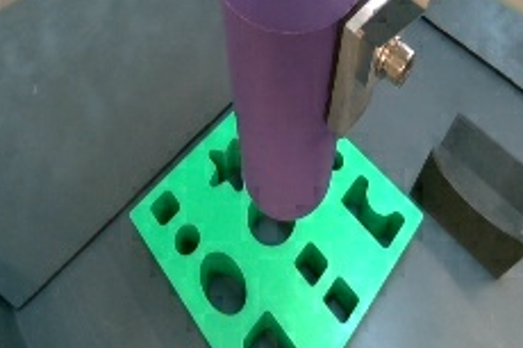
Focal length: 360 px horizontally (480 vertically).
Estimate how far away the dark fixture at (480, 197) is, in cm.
41.5
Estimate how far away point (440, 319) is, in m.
0.388
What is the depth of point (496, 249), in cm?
38.9
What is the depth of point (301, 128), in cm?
13.4
